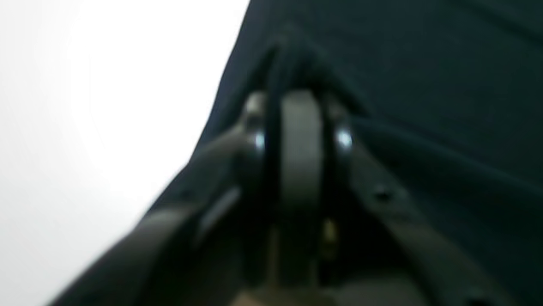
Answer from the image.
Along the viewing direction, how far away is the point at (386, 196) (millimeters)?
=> 86
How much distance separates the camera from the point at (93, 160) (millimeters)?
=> 209
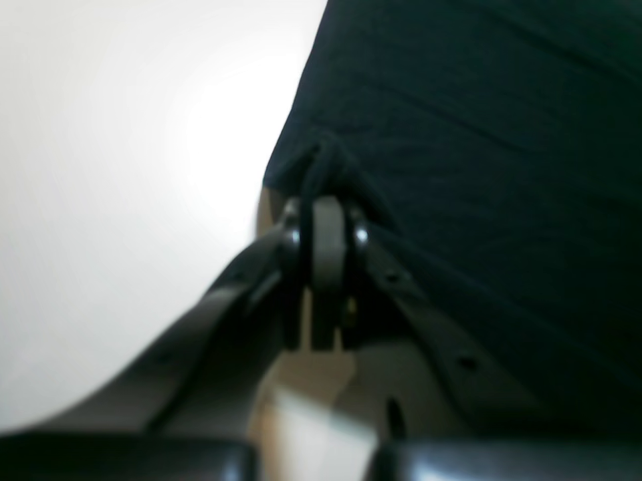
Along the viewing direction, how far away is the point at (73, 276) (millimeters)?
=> 175
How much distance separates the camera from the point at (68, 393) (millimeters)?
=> 162
